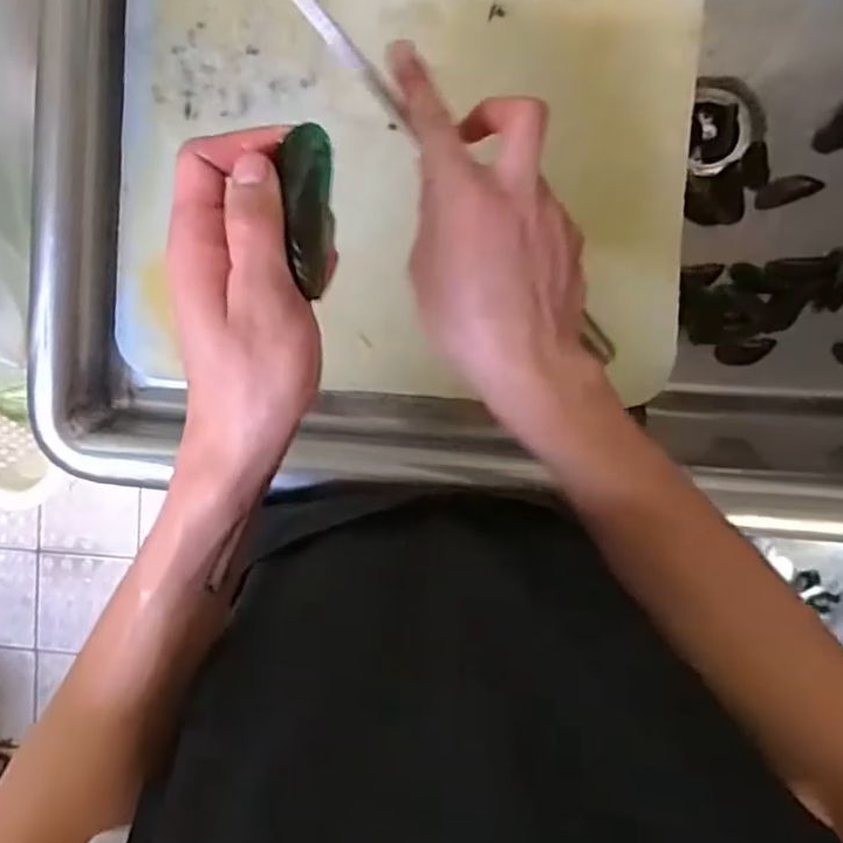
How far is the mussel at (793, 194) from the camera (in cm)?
82.8
